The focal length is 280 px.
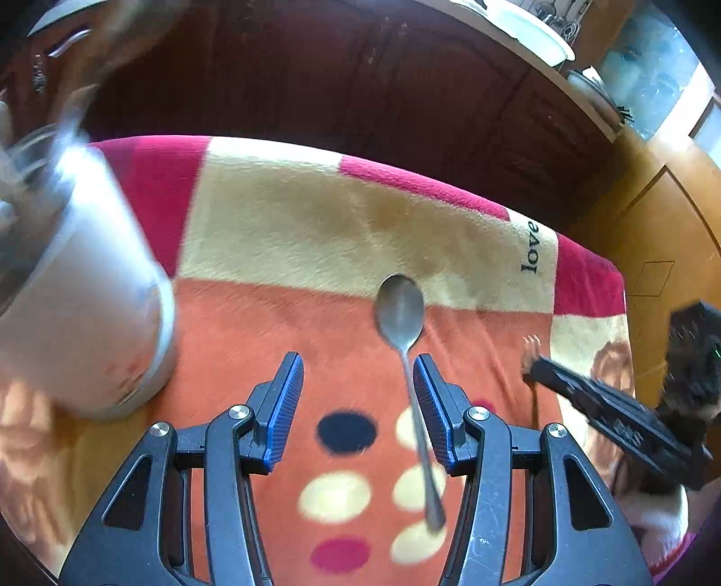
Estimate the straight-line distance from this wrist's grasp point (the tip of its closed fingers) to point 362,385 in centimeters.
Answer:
4.3

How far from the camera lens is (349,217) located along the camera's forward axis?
7.39 inches

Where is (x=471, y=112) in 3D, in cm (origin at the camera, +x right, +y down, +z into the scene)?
(35.7, -56.8, 67.8)

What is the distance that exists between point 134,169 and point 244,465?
0.205 m

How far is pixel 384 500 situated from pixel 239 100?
37.69 inches

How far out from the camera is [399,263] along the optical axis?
201 millimetres

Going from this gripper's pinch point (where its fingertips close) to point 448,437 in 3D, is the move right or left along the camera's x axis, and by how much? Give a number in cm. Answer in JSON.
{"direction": "right", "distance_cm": 2.7}

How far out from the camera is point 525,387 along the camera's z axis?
20.4 centimetres

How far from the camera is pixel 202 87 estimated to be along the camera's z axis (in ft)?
1.872

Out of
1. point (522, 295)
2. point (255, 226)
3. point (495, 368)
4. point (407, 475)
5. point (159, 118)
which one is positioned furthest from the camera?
point (159, 118)

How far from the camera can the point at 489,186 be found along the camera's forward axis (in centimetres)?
92.6

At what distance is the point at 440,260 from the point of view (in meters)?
0.210

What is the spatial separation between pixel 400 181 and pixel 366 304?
3.75 inches

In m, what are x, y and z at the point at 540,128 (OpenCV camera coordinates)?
(0.627, -0.569, 0.668)

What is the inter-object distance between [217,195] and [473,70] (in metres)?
0.817

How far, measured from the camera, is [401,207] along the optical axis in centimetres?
19.6

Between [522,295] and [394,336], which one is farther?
[522,295]

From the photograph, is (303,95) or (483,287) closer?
(483,287)

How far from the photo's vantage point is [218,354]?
148mm

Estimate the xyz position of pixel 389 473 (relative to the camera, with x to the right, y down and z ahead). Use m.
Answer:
(0.020, 0.108, 0.143)

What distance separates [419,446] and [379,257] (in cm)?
13.2

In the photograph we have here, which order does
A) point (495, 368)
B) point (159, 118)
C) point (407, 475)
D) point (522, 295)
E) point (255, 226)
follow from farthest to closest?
point (159, 118), point (522, 295), point (495, 368), point (255, 226), point (407, 475)

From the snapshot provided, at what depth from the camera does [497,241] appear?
22.0 centimetres

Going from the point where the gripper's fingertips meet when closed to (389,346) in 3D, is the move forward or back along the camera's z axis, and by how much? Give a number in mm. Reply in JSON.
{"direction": "forward", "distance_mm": 55}

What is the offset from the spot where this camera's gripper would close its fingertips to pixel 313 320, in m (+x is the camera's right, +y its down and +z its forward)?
(-0.028, -0.019, 0.045)

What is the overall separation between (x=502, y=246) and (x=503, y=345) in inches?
3.45

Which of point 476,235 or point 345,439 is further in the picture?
point 476,235
